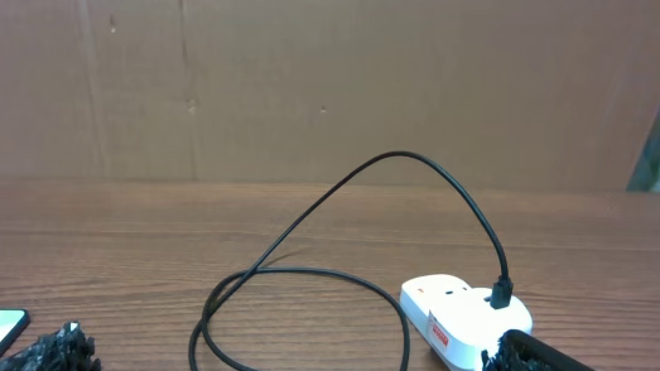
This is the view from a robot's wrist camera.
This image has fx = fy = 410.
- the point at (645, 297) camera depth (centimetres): 41.5
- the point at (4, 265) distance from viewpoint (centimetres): 40.6
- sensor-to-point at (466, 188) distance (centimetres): 64.4
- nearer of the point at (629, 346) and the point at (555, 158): point at (629, 346)
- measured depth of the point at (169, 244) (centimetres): 46.1
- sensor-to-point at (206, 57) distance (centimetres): 56.0
